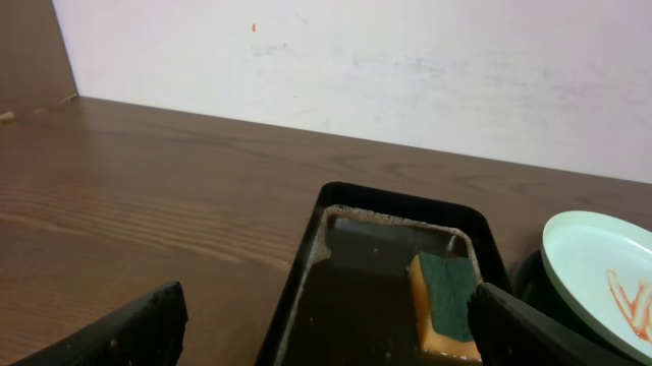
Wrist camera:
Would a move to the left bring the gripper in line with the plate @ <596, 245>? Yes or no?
No.
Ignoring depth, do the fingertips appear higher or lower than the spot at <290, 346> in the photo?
Higher.
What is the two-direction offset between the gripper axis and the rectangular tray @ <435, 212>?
Right by 0.123 metres, down by 0.124 metres.
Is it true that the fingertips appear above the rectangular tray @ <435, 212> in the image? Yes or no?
No.
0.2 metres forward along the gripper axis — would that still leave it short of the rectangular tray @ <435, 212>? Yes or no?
Yes.
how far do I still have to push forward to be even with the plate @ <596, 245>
~0.227 metres.
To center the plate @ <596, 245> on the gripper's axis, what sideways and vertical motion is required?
Right by 0.298 metres, down by 0.149 metres.
